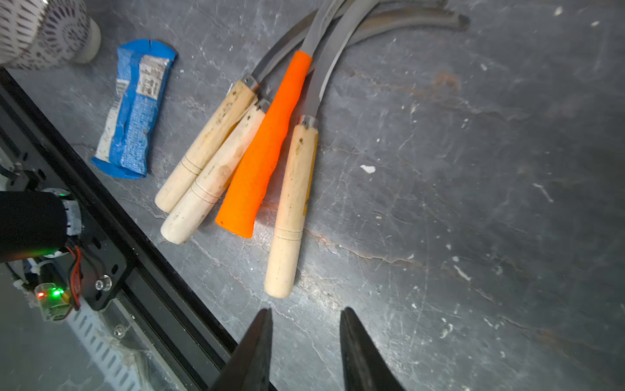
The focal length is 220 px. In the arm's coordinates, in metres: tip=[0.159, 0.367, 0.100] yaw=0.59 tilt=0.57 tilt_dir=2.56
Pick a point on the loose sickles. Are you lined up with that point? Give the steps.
Loose sickles: pixel (254, 152)
Where the gripper would land: (334, 267)
Gap right in the picture ≈ -0.059 m
Gap up in the picture ≈ 0.086 m
Picture right, in the arm's axes = (cos(yaw), sin(yaw)) = (cos(0.59), sin(0.59)) = (0.831, 0.556)
Picture up, in the arm's axes = (-sin(yaw), cos(yaw)) = (-0.556, 0.831)
Move = gap right * picture right + gap up * picture up = -0.059 * (0.831, 0.556) + 0.086 * (-0.556, 0.831) = (-0.097, 0.039) m
New position = tip + move = (0.159, 0.367) + (-0.097, 0.039) = (0.062, 0.406) m
Length of the move = sqrt((-0.097)^2 + 0.039^2) = 0.105 m
Lined up (within 0.02 m)? 0.105 >= 0.02, so no
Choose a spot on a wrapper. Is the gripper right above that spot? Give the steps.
Wrapper: pixel (135, 108)
Where the gripper would land: (334, 267)
Gap right in the picture ≈ -0.190 m
Gap up in the picture ≈ 0.135 m
Picture right, in the arm's axes = (cos(yaw), sin(yaw)) = (cos(0.59), sin(0.59)) = (0.831, 0.556)
Picture up, in the arm's axes = (-sin(yaw), cos(yaw)) = (-0.556, 0.831)
Move = gap right * picture right + gap up * picture up = -0.190 * (0.831, 0.556) + 0.135 * (-0.556, 0.831) = (-0.233, 0.007) m
New position = tip + move = (0.159, 0.367) + (-0.233, 0.007) = (-0.074, 0.374) m
Length of the move = sqrt((-0.233)^2 + 0.007^2) = 0.233 m
Lined up (within 0.02 m)? 0.233 >= 0.02, so no
